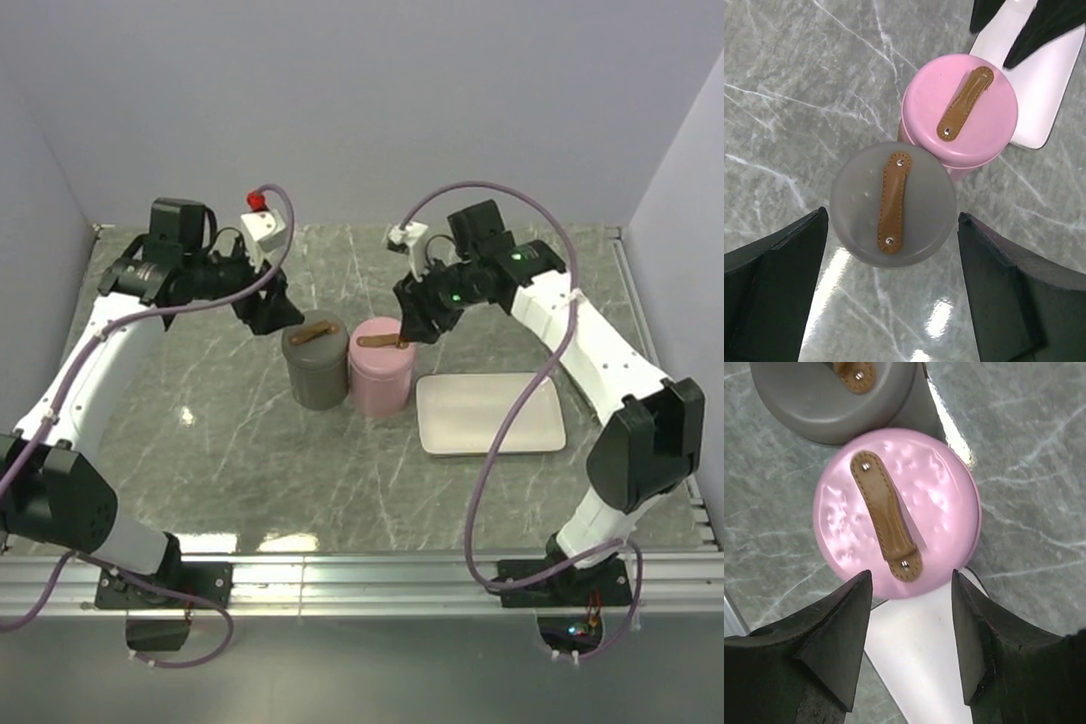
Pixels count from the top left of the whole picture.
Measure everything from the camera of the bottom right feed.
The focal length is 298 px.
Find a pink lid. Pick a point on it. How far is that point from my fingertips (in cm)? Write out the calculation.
Where the fingertips would meet: at (909, 578), depth ≈ 14.9 cm
Pink lid: at (896, 509), depth ≈ 17.3 cm
Ahead = object depth - fingertip depth = 17.3 - 14.9 = 2.4 cm
Right of the fingertips ≈ -0.9 cm
Down from the fingertips ≈ -3.7 cm
Total distance = √(ahead² + right² + down²) = √(2.4² + (-0.9)² + (-3.7)²) = 4.5 cm
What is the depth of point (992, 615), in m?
0.09
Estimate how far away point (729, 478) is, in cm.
37.5
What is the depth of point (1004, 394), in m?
0.31
